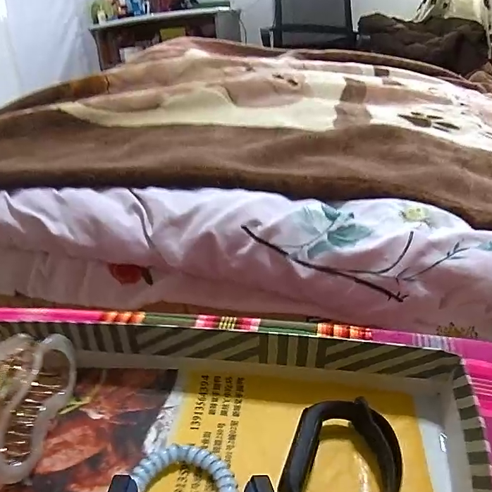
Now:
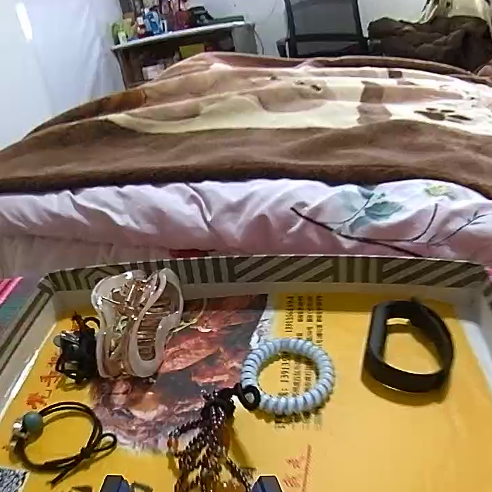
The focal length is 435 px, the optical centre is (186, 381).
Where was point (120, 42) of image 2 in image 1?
[99, 22]
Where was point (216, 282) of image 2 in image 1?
[116, 352]
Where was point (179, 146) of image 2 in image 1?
[132, 143]
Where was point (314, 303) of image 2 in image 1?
[234, 387]
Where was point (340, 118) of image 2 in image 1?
[314, 119]
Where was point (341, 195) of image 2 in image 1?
[301, 214]
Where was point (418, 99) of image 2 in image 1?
[403, 101]
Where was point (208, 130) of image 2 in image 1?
[166, 125]
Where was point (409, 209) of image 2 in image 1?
[379, 235]
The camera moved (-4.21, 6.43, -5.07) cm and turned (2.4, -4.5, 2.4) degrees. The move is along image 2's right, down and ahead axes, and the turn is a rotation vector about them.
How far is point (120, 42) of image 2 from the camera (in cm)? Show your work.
In image 1: (99, 22)
Lens distortion: too large to triangulate
Estimated depth ~ 191.4 cm
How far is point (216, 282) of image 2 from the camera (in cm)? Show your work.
In image 1: (116, 352)
Lens distortion: small
With the camera's turn undone = (116, 352) rotated by (-2.4, 4.5, -2.4) degrees = (150, 373)
Parallax in y = 373 - 282 = 91 px
Pixels from centre = 373 - 381 = -8 px
Depth = (focal length * move down - pixels from centre * move ahead) / parallax = (435 * 6.43 - (-8) * (-5.07)) / 91 = (2797.05 - 40.56) / 91 = 2756.49 / 91 = 30.3 cm
